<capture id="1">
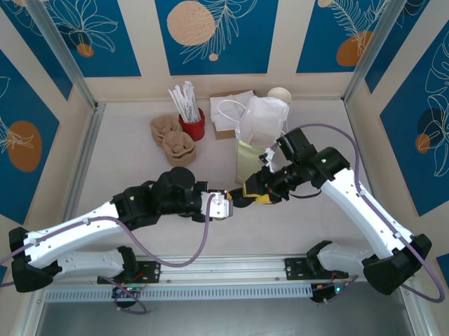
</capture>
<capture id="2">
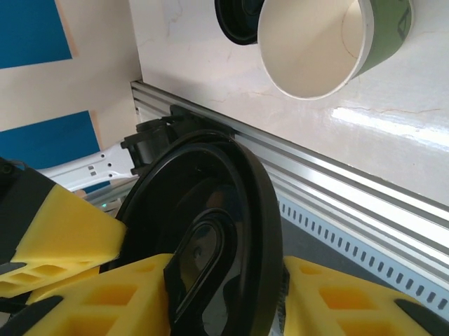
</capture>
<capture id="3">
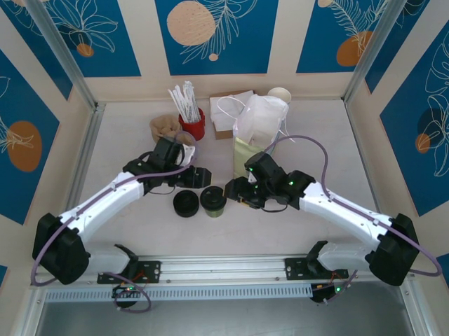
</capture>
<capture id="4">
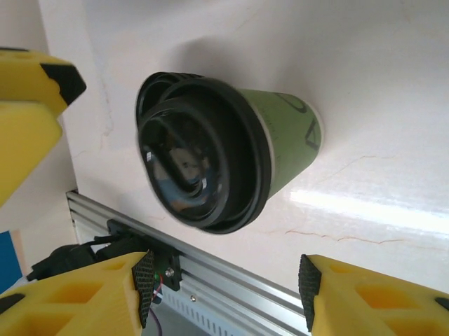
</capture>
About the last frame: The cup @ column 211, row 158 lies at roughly 13.3 centimeters from the camera.
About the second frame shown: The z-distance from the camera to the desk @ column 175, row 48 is 51.5 centimeters.
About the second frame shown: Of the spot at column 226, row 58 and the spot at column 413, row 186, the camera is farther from the spot at column 226, row 58.
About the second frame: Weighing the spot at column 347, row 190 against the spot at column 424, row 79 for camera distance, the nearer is the spot at column 424, row 79.
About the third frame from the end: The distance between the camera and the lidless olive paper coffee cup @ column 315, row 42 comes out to 25.4 centimeters.
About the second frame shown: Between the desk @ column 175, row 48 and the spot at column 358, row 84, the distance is 35.5 centimeters.
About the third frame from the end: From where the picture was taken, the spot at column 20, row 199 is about 12.4 centimeters away.
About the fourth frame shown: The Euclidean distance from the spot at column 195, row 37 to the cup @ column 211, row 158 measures 19.5 centimeters.
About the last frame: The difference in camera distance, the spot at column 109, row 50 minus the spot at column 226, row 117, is 25.9 centimeters.
